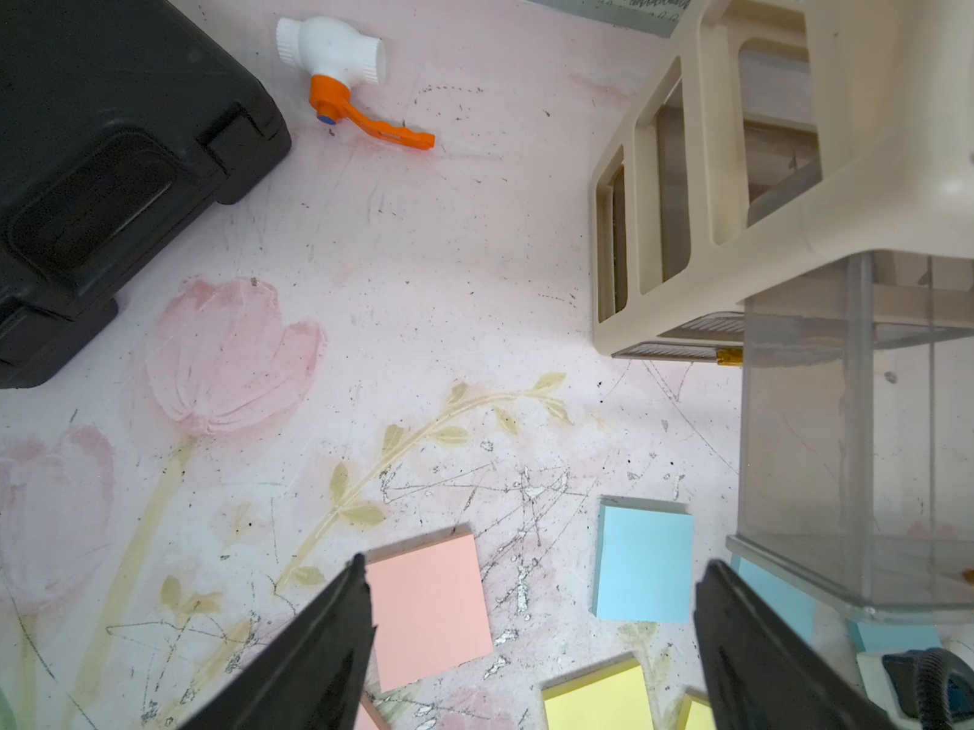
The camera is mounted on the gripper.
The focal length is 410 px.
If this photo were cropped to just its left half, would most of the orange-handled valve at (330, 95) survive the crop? yes
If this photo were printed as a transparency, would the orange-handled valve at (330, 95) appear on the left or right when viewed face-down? right
